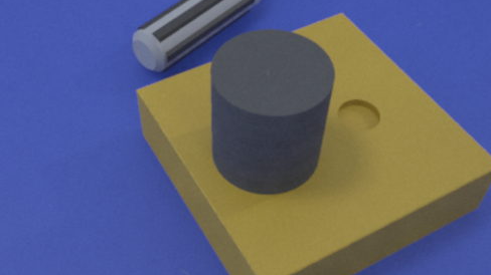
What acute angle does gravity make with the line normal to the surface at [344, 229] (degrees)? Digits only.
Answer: 0
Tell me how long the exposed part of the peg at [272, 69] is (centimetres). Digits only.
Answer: 4
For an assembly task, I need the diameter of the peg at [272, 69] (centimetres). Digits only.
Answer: 4
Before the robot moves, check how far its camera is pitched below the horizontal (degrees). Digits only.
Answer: 50
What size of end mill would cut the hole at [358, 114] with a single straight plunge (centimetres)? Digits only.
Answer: 2
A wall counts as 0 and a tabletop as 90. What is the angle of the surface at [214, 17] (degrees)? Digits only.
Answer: 38
